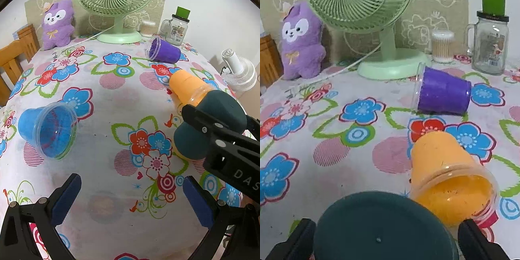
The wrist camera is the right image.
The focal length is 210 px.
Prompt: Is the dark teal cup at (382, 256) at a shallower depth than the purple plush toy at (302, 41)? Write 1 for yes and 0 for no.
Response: 1

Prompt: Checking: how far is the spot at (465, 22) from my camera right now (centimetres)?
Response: 49.3 centimetres

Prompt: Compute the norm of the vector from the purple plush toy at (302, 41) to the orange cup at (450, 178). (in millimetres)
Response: 496 millimetres

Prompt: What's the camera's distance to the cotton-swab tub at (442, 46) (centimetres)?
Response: 47.2 centimetres

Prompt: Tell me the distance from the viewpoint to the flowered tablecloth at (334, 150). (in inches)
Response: 10.9 inches

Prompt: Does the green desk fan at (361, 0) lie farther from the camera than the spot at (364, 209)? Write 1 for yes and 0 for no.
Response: 1

